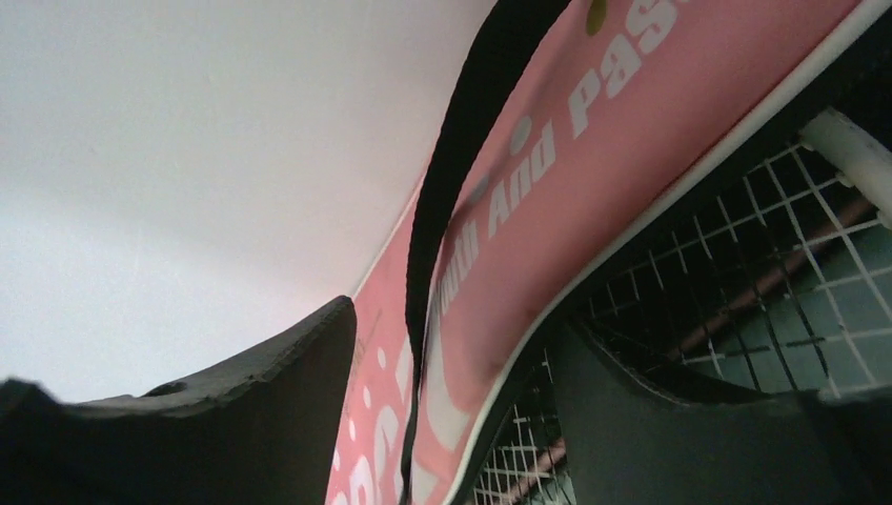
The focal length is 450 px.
How far away from the fingertips is the black strap at [519, 21]?
[A] 21 millimeters
[B] 92 millimeters
[C] 10 millimeters
[D] 44 millimeters
=> [B]
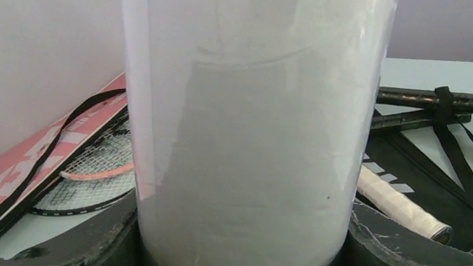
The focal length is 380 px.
How far away from the fingertips is the tube at [260, 2]?
[A] 13 millimeters
[B] 99 millimeters
[C] 26 millimeters
[D] 50 millimeters
=> [B]
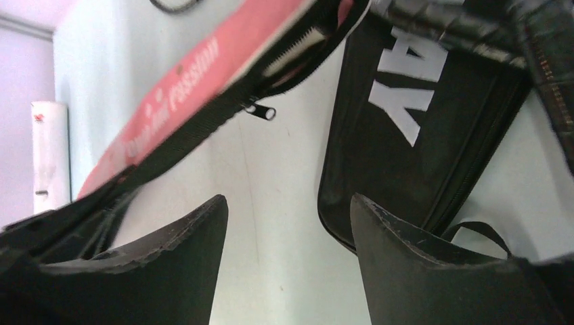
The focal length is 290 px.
How far away from the fingertips is the bag at [429, 101]?
[A] 37 millimeters
[B] 72 millimeters
[C] 141 millimeters
=> [C]
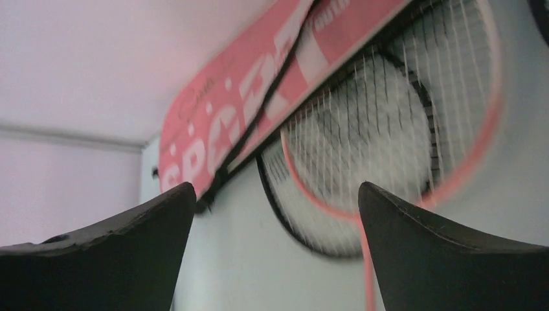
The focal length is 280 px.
How far away from the fingertips is the black strap at [220, 181]?
[A] 251 millimeters
[B] 407 millimeters
=> [A]
